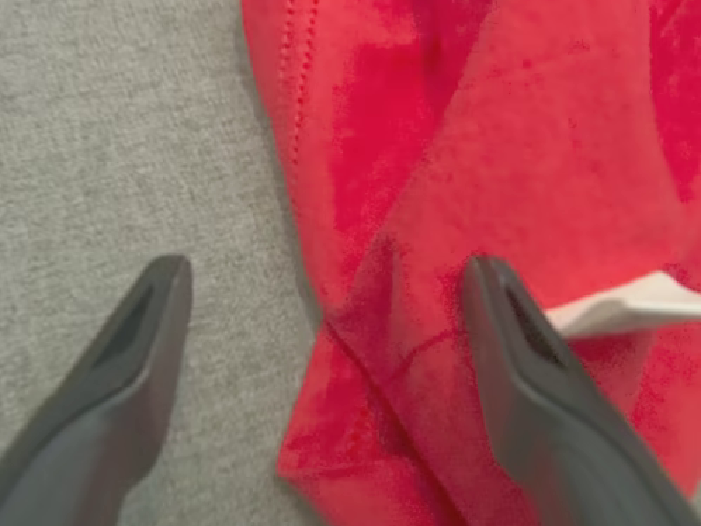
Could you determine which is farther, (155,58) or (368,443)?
(155,58)

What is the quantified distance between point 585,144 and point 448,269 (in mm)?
28

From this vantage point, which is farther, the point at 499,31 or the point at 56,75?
the point at 56,75

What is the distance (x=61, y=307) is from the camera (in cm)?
11.6

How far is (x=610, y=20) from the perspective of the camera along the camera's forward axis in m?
0.11

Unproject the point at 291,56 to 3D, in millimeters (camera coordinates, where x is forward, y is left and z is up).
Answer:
(131, 12, 40)

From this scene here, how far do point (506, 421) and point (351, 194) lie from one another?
55 mm

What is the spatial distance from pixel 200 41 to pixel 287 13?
2.5 centimetres

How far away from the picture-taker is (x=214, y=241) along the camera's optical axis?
129 mm

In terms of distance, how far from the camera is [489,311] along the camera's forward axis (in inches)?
3.59

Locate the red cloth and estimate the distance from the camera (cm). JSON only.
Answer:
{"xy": [523, 35], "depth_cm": 10.9}

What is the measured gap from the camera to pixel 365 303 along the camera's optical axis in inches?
4.54

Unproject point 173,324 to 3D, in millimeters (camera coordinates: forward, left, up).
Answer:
(93, 24, -8)

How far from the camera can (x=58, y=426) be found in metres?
0.07

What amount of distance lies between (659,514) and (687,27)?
0.321 ft

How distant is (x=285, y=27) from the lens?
132mm

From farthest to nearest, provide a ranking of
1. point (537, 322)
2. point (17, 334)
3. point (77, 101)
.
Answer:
point (77, 101) → point (17, 334) → point (537, 322)

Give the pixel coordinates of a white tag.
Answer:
(693, 310)

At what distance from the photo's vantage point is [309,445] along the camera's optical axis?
116 millimetres
